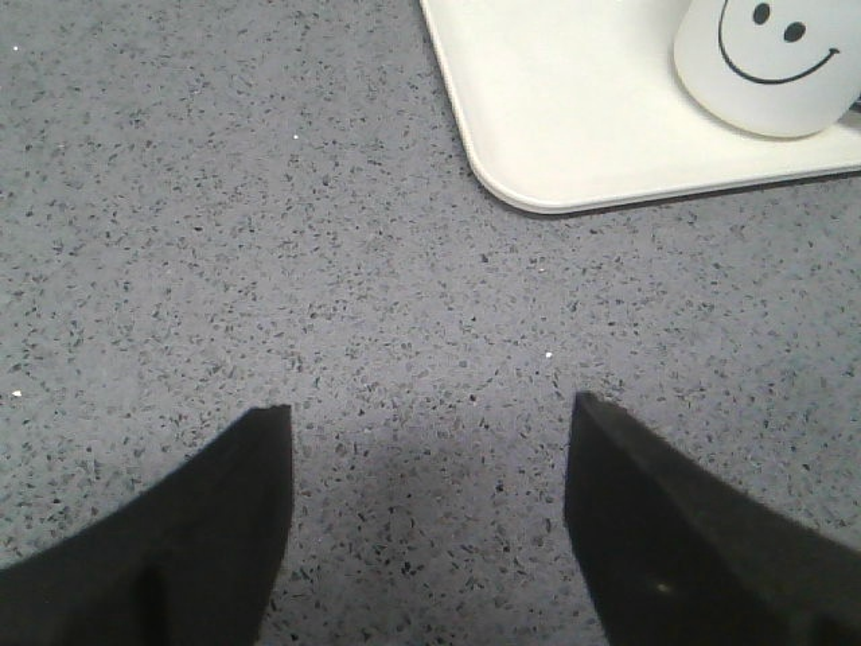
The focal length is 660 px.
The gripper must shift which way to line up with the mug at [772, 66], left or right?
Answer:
Right
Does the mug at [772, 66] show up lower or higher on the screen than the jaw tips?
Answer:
Higher
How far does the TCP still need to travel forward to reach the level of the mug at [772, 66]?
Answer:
18.5 centimeters
